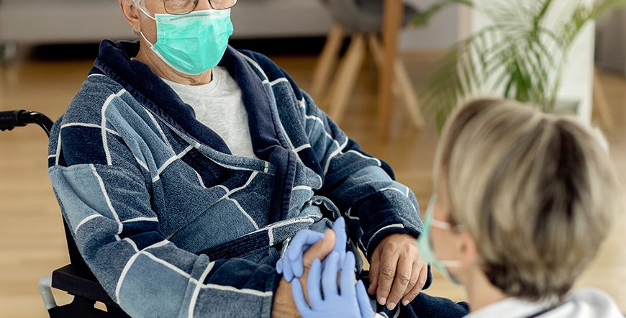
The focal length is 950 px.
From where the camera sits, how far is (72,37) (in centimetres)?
549

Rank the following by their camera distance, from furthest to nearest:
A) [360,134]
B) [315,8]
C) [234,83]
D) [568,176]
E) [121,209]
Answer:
[315,8] > [360,134] > [234,83] > [121,209] > [568,176]

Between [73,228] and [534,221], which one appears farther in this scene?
[73,228]

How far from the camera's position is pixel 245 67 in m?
1.64

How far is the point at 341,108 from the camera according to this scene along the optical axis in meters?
4.19

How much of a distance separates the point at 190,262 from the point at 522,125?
57 centimetres

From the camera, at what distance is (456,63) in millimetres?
2939

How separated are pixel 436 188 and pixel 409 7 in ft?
10.7

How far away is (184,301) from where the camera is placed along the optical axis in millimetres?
1274

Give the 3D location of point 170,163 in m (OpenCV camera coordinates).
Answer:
(-0.22, 0.01, 1.44)

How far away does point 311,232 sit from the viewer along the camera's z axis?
1267 millimetres

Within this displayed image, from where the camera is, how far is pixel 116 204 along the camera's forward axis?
134cm

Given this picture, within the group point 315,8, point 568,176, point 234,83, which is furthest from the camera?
point 315,8

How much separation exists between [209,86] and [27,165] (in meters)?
2.34

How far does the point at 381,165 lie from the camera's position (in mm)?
1707

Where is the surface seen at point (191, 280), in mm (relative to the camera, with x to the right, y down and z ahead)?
(-164, 165, 1288)

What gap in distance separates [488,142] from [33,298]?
2.03 metres

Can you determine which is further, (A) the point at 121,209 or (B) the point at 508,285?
(A) the point at 121,209

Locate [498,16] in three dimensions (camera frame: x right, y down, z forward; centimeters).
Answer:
(62, -47, 316)

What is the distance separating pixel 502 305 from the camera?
0.99 metres

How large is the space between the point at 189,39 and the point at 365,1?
281cm

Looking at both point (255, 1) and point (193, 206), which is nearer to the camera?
point (193, 206)

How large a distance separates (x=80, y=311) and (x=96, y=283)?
10 centimetres
